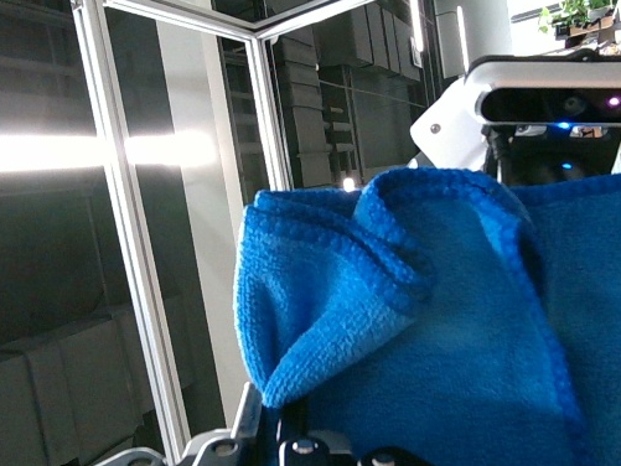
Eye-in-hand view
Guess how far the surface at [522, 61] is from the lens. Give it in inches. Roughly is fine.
9 in
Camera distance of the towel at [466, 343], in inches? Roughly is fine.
6 in
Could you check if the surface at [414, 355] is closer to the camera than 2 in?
nope
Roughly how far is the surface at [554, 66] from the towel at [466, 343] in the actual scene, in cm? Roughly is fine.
14 cm
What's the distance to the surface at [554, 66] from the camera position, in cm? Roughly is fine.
21 cm
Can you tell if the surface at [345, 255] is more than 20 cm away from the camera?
nope
